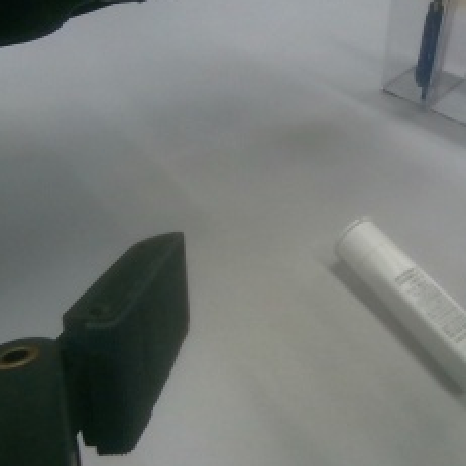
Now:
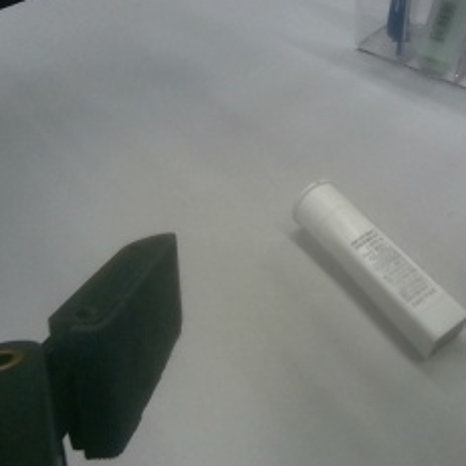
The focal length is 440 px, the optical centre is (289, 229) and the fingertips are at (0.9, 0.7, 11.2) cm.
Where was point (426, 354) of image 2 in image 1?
[465, 387]
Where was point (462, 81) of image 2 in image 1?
out of view
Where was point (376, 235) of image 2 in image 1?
[417, 272]
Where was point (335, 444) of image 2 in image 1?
out of view
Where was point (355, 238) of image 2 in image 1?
[398, 274]
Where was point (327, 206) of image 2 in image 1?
[370, 243]
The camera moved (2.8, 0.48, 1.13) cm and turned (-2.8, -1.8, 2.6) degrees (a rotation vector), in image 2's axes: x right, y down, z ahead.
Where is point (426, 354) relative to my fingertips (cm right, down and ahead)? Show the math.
Match in image 1: (465, 387)
Lens distortion: small
With the camera's turn undone = (465, 387) rotated by (2.8, 1.8, -2.6) degrees = (485, 357)
Shift in x = 485 - 426 = 59 px
Pixels from centre = 485 - 289 = 196 px
Depth = (focal length · move right - pixels from centre · move ahead) / shift = (440 · 2.8 - 196 · 1.13) / 59 = (1232 - 221.48) / 59 = 1010.52 / 59 = 17.1 cm
Right of the camera = (x - centre x) · depth / focal length = (426 - 289) · 17.1 / 440 = 5.3 cm
Down from the camera = (y - centre y) · depth / focal length = (354 - 229) · 17.1 / 440 = 4.9 cm
Offset = (right, down, depth) - fingertips = (5.3, 4.9, 17.1) - (0.9, 0.7, 11.2) = (4.4, 4.2, 5.9) cm
Between the fingers? no
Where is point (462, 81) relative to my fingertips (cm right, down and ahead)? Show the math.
Match in image 1: out of view, so can't triangulate
Depth ≈ 27.8 cm
Right of the camera = (x - centre x) · depth / focal length = (462 - 289) · 27.8 / 440 = 10.9 cm
Down from the camera = (y - centre y) · depth / focal length = (81 - 229) · 27.8 / 440 = -9.4 cm
Offset = (right, down, depth) - fingertips = (10.9, -9.4, 27.8) - (0.9, 0.7, 11.2) = (10.0, -10.1, 16.6) cm
Between the fingers? no
